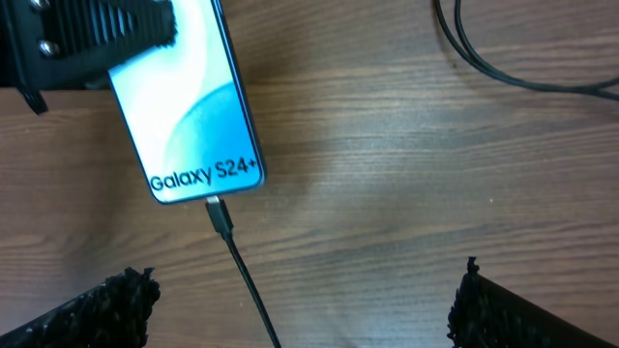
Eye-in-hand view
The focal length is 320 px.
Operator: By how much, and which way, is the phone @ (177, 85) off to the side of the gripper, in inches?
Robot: 2.7 inches left
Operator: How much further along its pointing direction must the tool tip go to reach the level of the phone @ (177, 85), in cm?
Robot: around 9.7 centimetres
